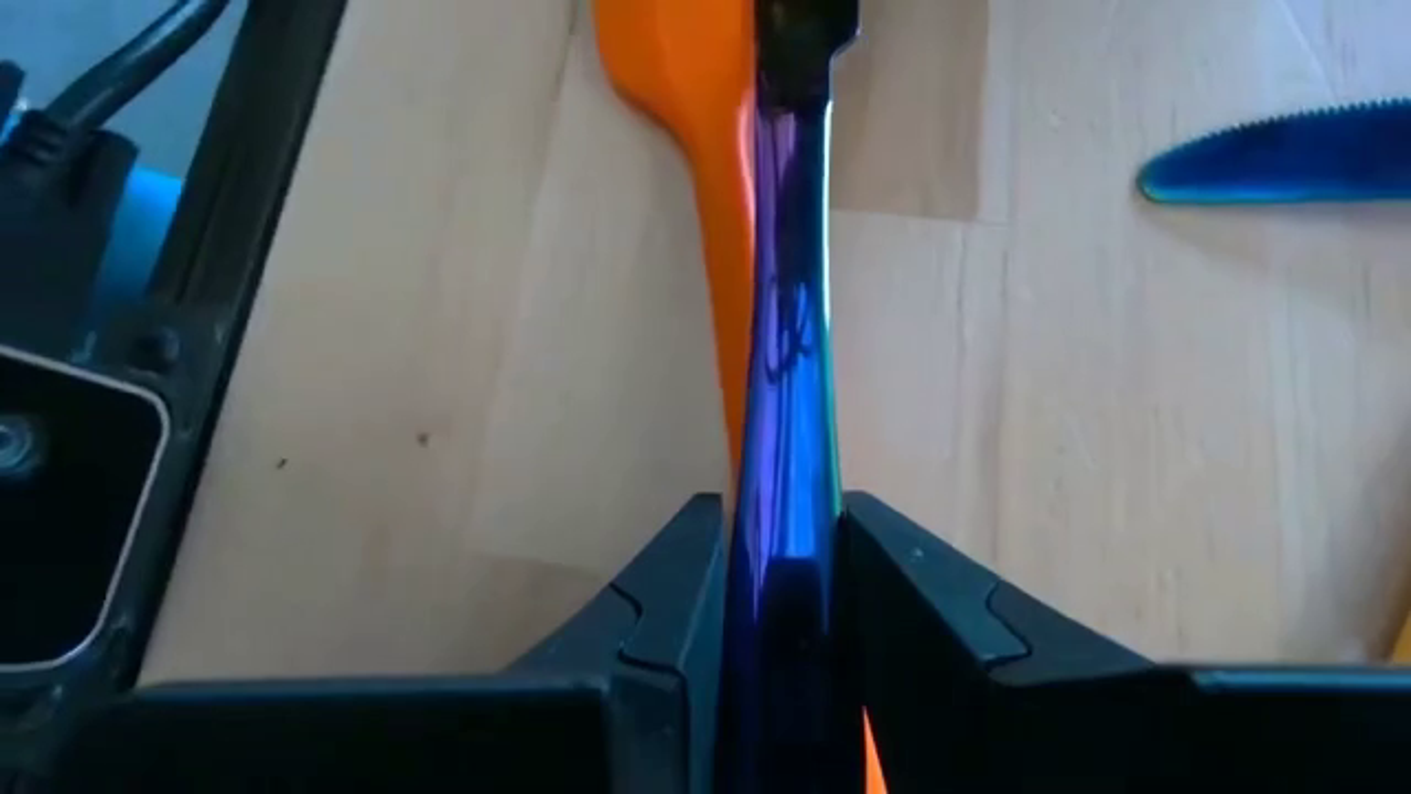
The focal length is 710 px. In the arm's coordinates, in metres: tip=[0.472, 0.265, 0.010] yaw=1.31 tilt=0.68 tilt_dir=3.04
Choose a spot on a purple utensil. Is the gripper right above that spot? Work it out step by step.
Purple utensil: at (785, 378)
Where the gripper would land: (787, 517)
Gap right in the image ≈ 0.001 m
Gap up in the image ≈ 0.017 m
Image right, in the arm's axes = (cos(yaw), sin(yaw)) = (cos(1.31), sin(1.31)) = (0.258, 0.966)
Image up, in the arm's axes = (-sin(yaw), cos(yaw)) = (-0.966, 0.258)
Move = gap right × image right + gap up × image up = 0.001 × (0.258, 0.966) + 0.017 × (-0.966, 0.258) = (-0.016, 0.005) m
Target = tip + move = (0.472, 0.265) + (-0.016, 0.005) = (0.456, 0.270) m
Distance to move = √((-0.016)² + 0.005²) = 0.017 m
Lined up (within 0.02 m)? 0.017 < 0.02, so yes
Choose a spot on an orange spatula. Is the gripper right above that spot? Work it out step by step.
Orange spatula: at (695, 111)
Where the gripper would land: (787, 517)
Gap right in the image ≈ -0.012 m
Gap up in the image ≈ 0.066 m
Image right, in the arm's axes = (cos(yaw), sin(yaw)) = (cos(1.31), sin(1.31)) = (0.258, 0.966)
Image up, in the arm's axes = (-sin(yaw), cos(yaw)) = (-0.966, 0.258)
Move = gap right × image right + gap up × image up = -0.012 × (0.258, 0.966) + 0.066 × (-0.966, 0.258) = (-0.067, 0.005) m
Target = tip + move = (0.472, 0.265) + (-0.067, 0.005) = (0.405, 0.270) m
Distance to move = √((-0.067)² + 0.005²) = 0.067 m
Lined up (within 0.02 m)? 0.067 ≥ 0.02, so no
